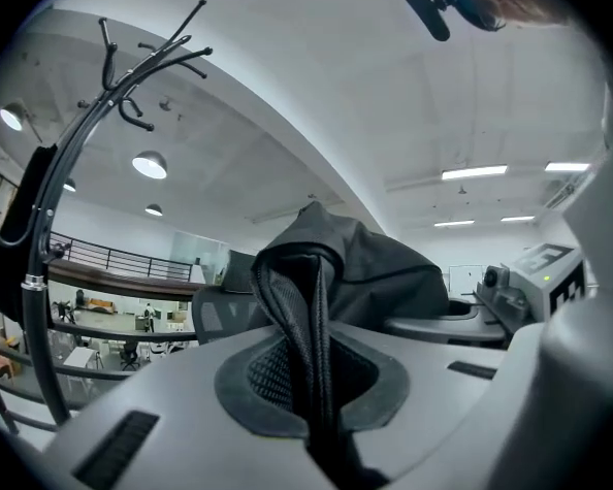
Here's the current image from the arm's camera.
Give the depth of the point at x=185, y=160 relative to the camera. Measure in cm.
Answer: 265.9 cm
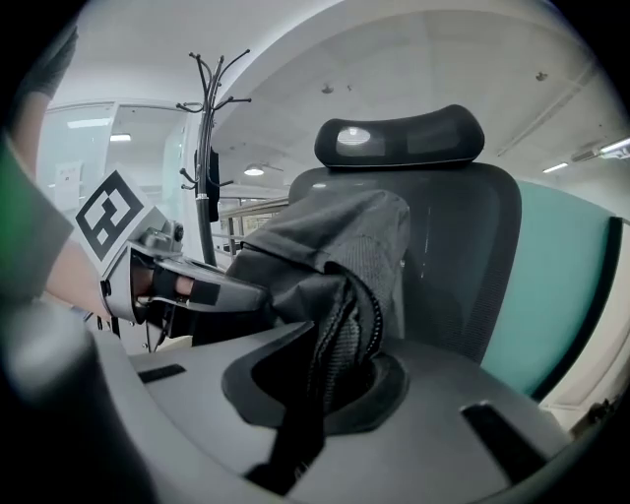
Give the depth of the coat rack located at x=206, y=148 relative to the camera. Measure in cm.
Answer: 43.5 cm
